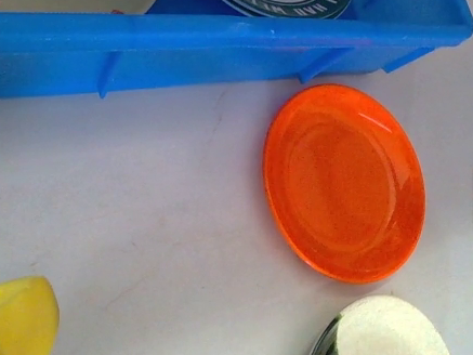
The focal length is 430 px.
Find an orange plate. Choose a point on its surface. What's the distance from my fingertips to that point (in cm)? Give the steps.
Where the fingertips would meet: at (268, 297), depth: about 9.4 cm
Orange plate: at (343, 178), depth: about 33.2 cm
Ahead = object depth - fingertip depth = 33.2 - 9.4 = 23.8 cm
Right of the fingertips: about 6.2 cm
Down from the fingertips: about -0.5 cm
Total distance = sqrt(ahead^2 + right^2 + down^2) = sqrt(23.8^2 + 6.2^2 + (-0.5)^2) = 24.6 cm
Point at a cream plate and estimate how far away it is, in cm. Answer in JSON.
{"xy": [380, 351], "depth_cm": 30.7}
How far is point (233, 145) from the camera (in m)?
0.298
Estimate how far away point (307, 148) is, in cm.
32.3
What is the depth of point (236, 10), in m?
0.322
